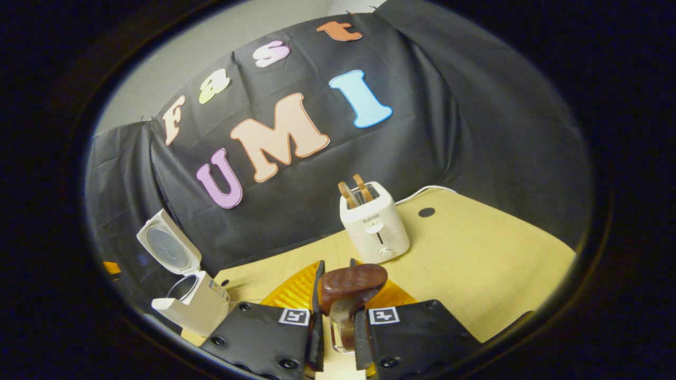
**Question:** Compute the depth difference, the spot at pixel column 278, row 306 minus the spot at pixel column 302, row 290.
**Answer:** Roughly -0.025m

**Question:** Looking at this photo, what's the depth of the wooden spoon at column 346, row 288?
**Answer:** Roughly 0.065m

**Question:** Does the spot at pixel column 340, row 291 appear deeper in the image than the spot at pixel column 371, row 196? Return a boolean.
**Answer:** False

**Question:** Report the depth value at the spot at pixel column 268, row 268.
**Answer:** Roughly 0.579m

